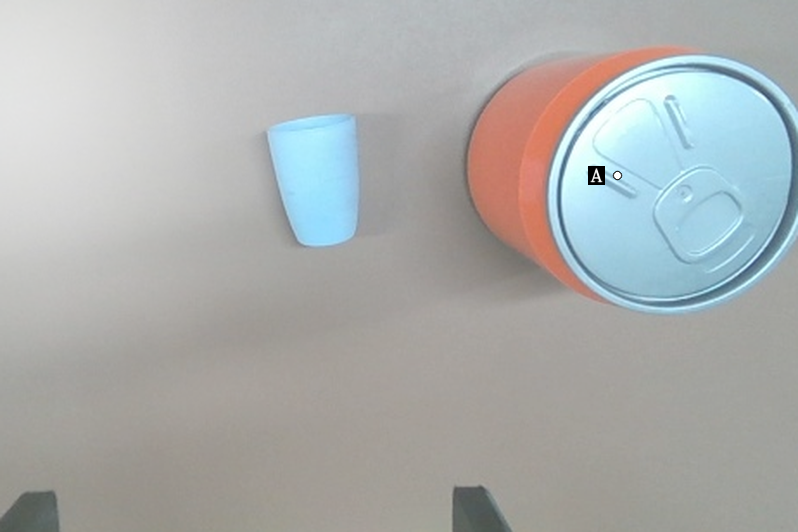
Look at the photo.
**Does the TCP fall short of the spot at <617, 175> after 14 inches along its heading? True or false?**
False

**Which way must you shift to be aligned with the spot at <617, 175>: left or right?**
Easy: right.

